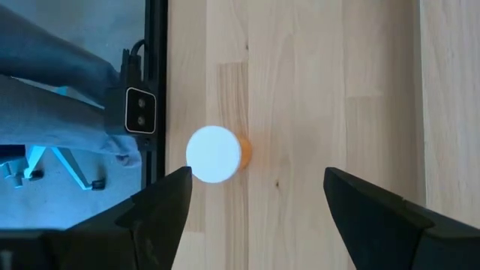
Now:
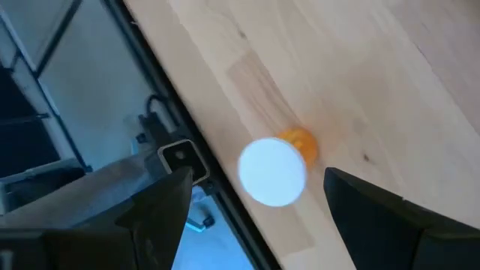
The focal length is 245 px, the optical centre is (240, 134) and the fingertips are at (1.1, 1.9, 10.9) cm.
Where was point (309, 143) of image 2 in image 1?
[247, 153]
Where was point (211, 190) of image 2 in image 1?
[145, 148]
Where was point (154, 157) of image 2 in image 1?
[118, 92]
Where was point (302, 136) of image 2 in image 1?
[245, 145]
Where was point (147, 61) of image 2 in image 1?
[158, 12]
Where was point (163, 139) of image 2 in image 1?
[134, 82]
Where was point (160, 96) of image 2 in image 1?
[149, 46]
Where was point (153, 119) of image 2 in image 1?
[135, 61]
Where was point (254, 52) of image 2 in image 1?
[247, 65]
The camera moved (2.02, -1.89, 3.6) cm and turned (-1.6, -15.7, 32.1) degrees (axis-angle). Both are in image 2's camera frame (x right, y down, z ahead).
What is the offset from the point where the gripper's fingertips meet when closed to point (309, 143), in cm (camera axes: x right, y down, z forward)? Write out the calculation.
In image 1: (247, 153)
Lens distortion: small
Corrected for the turn = (247, 153) rotated by (1.6, 15.7, -32.1) degrees = (321, 121)
Shift in y = 121 - 143 = -22 px
Pixels from centre = 121 - 134 = -13 px
Depth = (focal length * move down - pixels from centre * move ahead) / shift = (245 * (-1.89) - (-13) * 3.6) / (-22) = (-463.05 - (-46.8)) / (-22) = -416.25 / (-22) = 18.9 cm
Right of the camera = (x - centre x) * depth / focal length = (309 - 240) * 18.9 / 245 = 5.3 cm
Down from the camera = (y - centre y) * depth / focal length = (143 - 134) * 18.9 / 245 = 0.7 cm
Offset = (right, down, depth) - fingertips = (5.3, 0.7, 18.9) - (1.1, 1.9, 10.9) = (4.2, -1.2, 8.0) cm
Between the fingers? no
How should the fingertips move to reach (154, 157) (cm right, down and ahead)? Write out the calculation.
In image 1: (118, 92)
Lens distortion: small
Corrected for the turn = (118, 92) rotated by (1.6, 15.7, -32.1) degrees = (185, 137)
Shift in x = 185 - 154 = 31 px
Pixels from centre = 185 - 240 = -55 px
Depth = (focal length * move right - pixels from centre * move ahead) / shift = (245 * 2.02 - (-55) * 3.6) / 31 = (494.9 - (-198)) / 31 = 692.9 / 31 = 22.4 cm
Right of the camera = (x - centre x) * depth / focal length = (154 - 240) * 22.4 / 245 = -7.9 cm
Down from the camera = (y - centre y) * depth / focal length = (157 - 134) * 22.4 / 245 = 2.1 cm
Offset = (right, down, depth) - fingertips = (-7.9, 2.1, 22.4) - (1.1, 1.9, 10.9) = (-9.0, 0.2, 11.5) cm
Between the fingers? no
